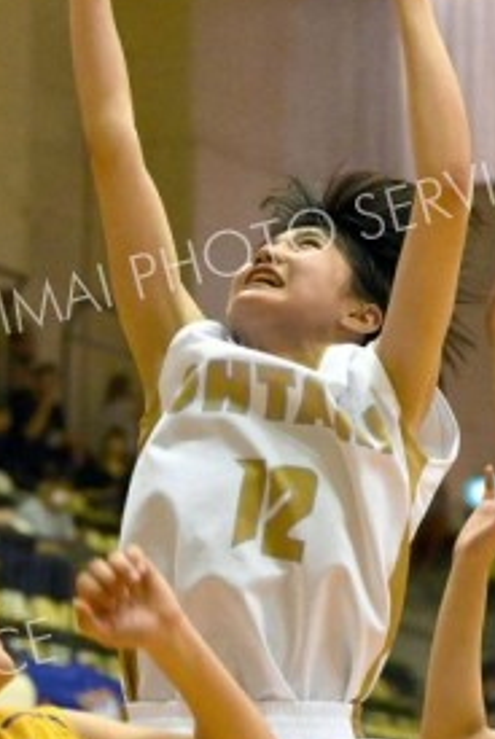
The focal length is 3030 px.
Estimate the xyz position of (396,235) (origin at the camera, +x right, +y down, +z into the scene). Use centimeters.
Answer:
(22, -20, 447)

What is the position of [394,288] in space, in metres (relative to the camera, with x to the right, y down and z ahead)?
(0.20, -0.11, 4.23)

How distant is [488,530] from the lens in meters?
4.55

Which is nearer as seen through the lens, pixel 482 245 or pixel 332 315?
pixel 332 315

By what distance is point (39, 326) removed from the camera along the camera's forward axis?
17.1m

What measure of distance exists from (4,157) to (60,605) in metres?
5.10

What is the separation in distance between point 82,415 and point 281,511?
13614mm

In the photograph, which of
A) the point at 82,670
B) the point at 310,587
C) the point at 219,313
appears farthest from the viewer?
the point at 219,313

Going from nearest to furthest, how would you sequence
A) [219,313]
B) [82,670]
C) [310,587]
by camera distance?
[310,587], [82,670], [219,313]

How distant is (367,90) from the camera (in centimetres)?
1989

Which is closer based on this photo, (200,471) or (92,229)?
(200,471)

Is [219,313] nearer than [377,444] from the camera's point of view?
No

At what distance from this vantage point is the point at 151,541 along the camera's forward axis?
413cm

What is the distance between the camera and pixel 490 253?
19.0 m

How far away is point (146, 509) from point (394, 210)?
0.66 m

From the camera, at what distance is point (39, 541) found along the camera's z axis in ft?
41.7

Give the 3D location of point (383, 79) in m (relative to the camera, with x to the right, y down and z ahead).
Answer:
(0.90, -1.92, 20.04)

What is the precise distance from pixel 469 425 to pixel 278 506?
48.7 ft

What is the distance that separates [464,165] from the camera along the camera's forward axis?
4.17 metres

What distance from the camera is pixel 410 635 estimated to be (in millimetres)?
14998

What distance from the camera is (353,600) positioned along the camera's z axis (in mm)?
4112

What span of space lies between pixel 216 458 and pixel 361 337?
414 mm

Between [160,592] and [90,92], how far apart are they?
3.54 feet
